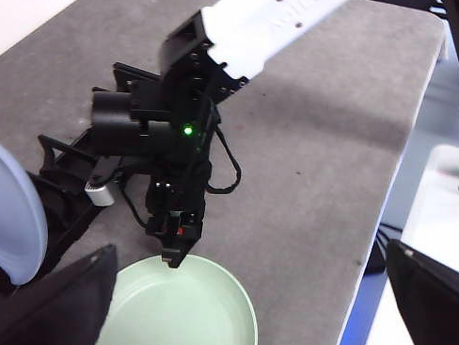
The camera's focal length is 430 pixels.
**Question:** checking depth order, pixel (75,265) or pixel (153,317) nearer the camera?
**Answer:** pixel (75,265)

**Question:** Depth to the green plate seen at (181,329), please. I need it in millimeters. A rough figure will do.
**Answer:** 493 mm

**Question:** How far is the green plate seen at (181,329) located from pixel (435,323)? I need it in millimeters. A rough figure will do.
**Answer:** 428 mm

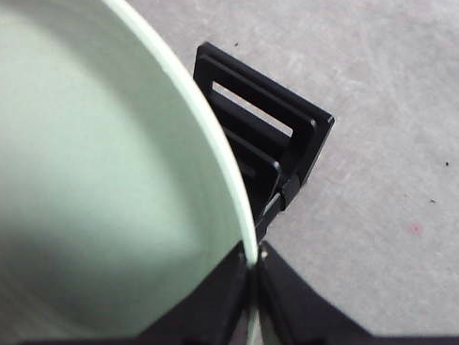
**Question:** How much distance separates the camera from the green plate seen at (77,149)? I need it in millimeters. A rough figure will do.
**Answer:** 150 mm

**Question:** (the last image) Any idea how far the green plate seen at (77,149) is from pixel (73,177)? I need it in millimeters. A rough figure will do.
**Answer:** 11 mm

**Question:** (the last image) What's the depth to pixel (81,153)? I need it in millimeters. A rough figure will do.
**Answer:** 151 mm

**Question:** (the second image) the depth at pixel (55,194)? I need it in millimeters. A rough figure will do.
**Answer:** 159 mm

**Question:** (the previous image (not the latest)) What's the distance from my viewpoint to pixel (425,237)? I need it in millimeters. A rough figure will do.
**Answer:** 542 mm

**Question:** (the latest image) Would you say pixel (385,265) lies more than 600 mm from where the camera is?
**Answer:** nope

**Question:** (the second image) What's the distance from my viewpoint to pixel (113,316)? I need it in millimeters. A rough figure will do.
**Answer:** 172 mm

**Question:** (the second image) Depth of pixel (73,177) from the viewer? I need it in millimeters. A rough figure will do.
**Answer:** 155 mm

